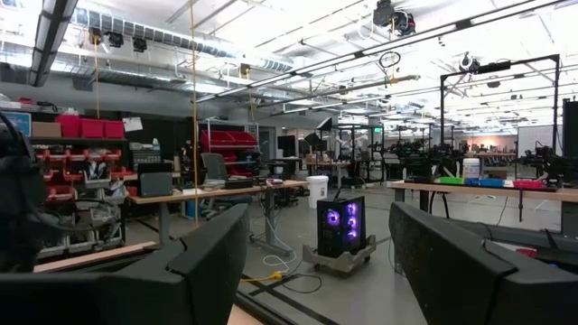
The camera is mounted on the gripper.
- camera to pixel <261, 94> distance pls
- 466 cm
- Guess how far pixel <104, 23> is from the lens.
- 283 cm
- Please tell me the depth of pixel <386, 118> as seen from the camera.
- 460 cm
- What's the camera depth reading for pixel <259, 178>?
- 289 cm
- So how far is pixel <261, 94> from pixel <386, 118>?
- 202 cm
